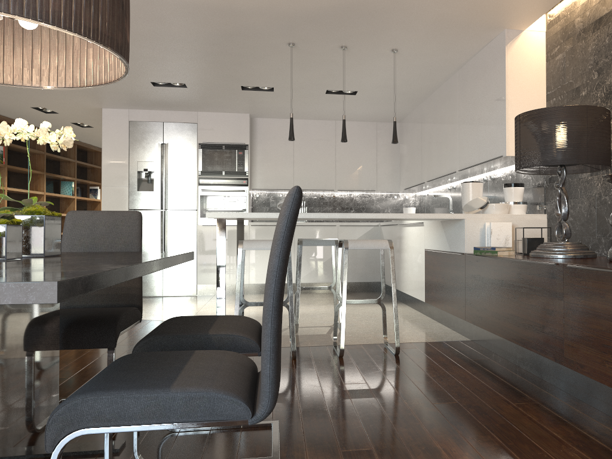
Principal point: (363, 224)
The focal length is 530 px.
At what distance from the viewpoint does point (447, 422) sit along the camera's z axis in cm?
234

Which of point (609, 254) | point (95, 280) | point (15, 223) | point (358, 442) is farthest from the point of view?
point (609, 254)

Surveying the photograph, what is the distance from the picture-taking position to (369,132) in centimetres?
780

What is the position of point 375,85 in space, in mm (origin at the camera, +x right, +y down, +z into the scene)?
(127, -1553, 5871)

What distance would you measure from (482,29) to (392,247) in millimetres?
2005

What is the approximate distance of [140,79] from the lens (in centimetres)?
564

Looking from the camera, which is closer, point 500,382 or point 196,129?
point 500,382

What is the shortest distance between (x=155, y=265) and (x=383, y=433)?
118 centimetres

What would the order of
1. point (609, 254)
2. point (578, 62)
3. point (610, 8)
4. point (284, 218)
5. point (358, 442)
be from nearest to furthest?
point (284, 218)
point (358, 442)
point (609, 254)
point (610, 8)
point (578, 62)

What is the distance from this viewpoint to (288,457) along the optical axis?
78.1 inches

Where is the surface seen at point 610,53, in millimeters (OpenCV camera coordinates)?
(1634, -1131, 3481)

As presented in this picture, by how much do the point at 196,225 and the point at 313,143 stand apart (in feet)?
6.62

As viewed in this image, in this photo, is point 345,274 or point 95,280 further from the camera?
point 345,274

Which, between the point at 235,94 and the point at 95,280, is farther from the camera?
the point at 235,94

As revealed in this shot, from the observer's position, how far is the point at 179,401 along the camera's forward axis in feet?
3.94

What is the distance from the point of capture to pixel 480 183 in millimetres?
4494

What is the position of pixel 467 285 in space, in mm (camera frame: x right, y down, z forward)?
(812, 478, 4112)

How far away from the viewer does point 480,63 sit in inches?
188

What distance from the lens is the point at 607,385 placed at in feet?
7.81

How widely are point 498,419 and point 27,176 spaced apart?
860 centimetres

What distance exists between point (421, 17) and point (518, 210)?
175cm

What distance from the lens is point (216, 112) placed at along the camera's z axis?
7167 mm

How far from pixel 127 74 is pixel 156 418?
124 cm
